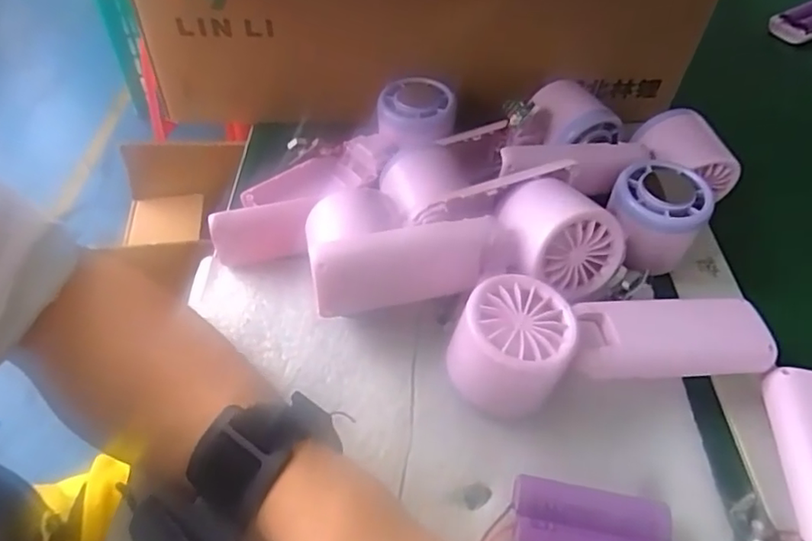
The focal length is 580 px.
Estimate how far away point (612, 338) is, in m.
0.269
